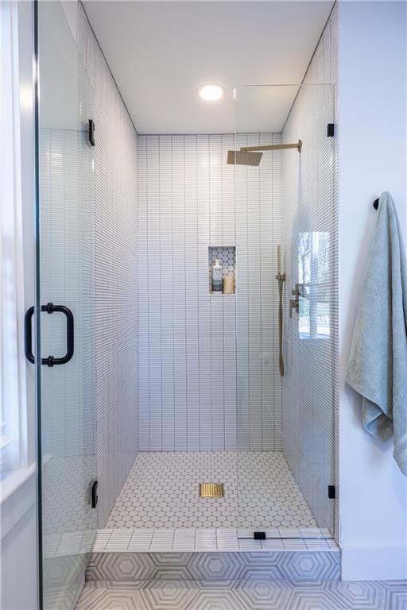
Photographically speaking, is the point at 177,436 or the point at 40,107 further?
the point at 177,436

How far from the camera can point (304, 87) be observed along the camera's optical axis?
1.70 m

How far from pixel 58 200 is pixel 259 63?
1390 millimetres

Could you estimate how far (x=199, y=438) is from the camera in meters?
2.48

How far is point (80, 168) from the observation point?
4.19 feet

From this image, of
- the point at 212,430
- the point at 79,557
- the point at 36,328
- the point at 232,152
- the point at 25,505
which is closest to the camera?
the point at 36,328

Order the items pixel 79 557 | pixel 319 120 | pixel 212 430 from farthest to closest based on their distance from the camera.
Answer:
pixel 212 430 → pixel 319 120 → pixel 79 557

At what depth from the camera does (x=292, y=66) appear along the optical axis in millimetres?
1726

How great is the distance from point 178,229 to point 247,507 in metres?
1.89

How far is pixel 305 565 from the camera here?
1353mm

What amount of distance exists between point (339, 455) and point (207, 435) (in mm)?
1304

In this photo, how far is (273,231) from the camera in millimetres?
1668

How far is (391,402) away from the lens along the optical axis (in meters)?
1.28

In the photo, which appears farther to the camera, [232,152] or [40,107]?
[232,152]

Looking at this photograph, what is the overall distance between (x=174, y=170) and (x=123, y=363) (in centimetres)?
151

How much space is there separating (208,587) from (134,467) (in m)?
1.02

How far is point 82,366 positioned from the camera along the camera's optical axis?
50.6 inches

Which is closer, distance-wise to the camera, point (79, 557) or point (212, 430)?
point (79, 557)

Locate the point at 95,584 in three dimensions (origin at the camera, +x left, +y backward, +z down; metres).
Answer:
(0.45, -1.34, 1.17)

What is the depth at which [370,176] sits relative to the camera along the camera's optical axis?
1349mm

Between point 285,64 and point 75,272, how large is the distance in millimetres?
1571

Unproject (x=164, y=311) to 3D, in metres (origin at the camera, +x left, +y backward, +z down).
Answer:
(0.30, -2.50, 0.05)

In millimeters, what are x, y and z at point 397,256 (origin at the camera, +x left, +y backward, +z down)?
(-760, -1254, -192)
